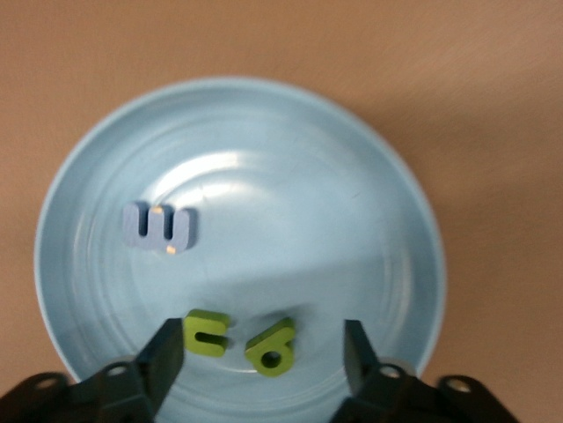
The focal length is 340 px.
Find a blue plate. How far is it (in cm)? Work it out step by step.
Position in the image: (388, 176)
Edges: (35, 250), (442, 250)
Apparent span = 442 - 35 = 407 px
Real span: about 19.3 cm
Depth = focal length * real span / apparent span = 340 * 19.3 / 407 = 16.1 cm
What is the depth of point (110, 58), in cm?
17.2
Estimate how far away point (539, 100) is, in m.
0.165
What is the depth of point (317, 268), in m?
0.183
